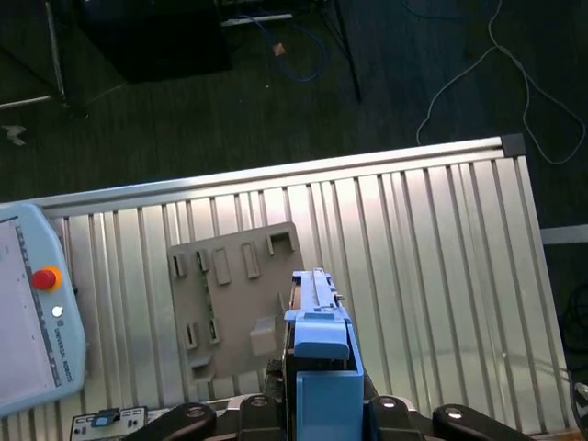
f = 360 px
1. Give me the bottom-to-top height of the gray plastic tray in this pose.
About 14.7 cm
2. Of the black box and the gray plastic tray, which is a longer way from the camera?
The black box
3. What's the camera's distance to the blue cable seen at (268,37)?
About 149.7 cm
